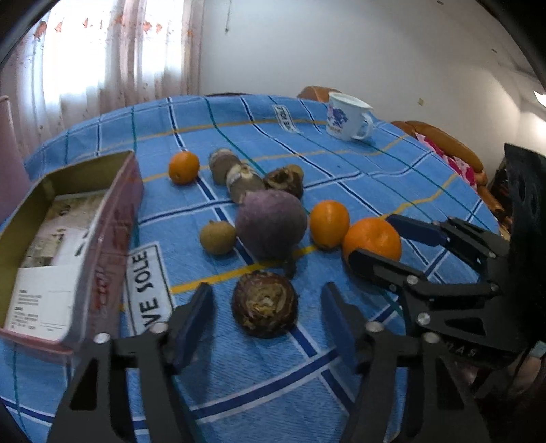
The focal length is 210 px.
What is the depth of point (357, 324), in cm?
7.7
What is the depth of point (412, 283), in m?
0.089
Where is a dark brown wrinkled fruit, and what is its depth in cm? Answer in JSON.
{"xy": [264, 308], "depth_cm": 10.1}
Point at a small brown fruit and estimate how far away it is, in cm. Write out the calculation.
Position in the image: (217, 237)
Endpoints: (199, 238), (236, 238)
Size in the image = 236 - 199 = 37 px
Physical size ≈ 2.6 cm
Depth = focal length · physical size / size in the image = 210 · 2.6 / 37 = 14.8 cm
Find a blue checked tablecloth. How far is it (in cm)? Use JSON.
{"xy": [341, 153], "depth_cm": 32.6}
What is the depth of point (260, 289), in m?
0.109
